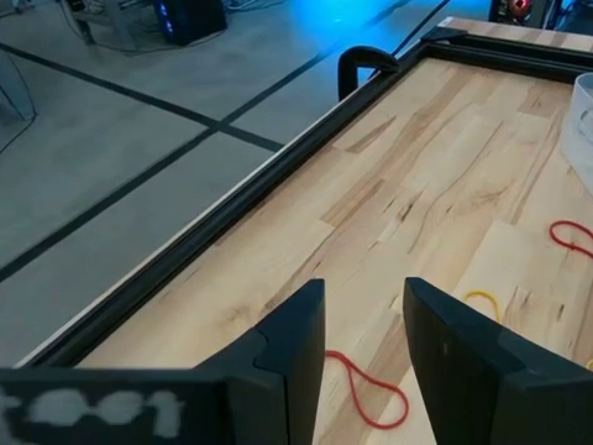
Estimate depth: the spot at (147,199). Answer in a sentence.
The spot at (147,199) lies at roughly 187.1 cm from the camera.
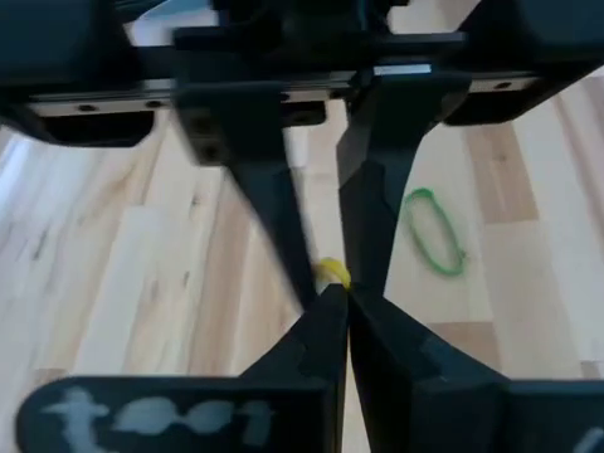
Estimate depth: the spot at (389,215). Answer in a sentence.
The spot at (389,215) lies at roughly 12.2 cm from the camera.
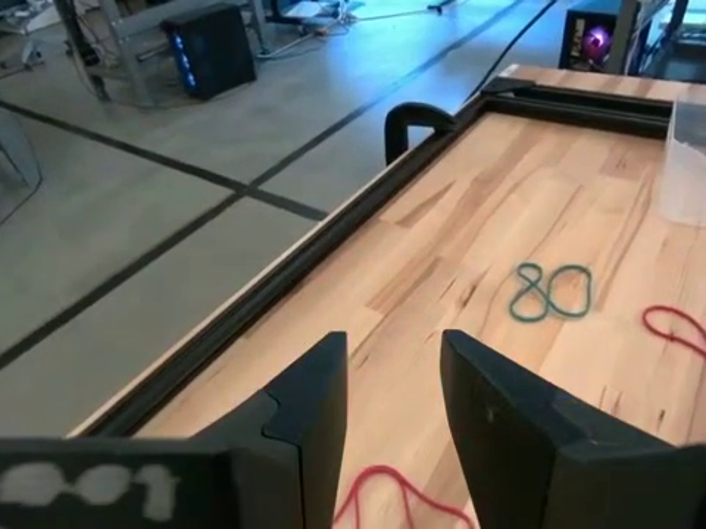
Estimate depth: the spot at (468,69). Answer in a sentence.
The spot at (468,69) lies at roughly 307.8 cm from the camera.
